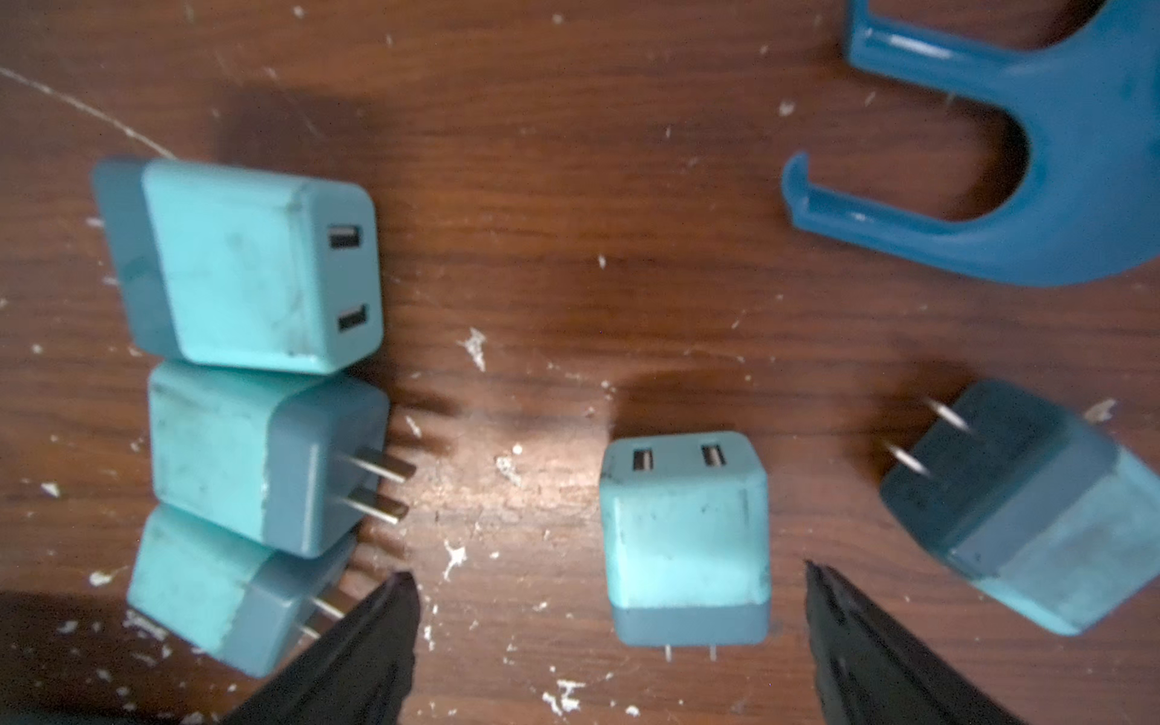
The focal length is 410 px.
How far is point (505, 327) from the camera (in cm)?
11.4
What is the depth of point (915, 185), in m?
0.10
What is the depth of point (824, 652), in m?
0.09
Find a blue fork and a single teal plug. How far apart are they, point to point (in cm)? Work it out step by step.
Blue fork: at (1035, 208), depth: about 8.8 cm
Single teal plug: at (683, 541), depth: about 9.4 cm
Difference across the image: about 10.2 cm
Depth difference = 9.4 - 8.8 = 0.6 cm
Straight-line distance = sqrt(difference across the image^2 + depth difference^2) = sqrt(10.2^2 + 0.6^2) = 10.2 cm
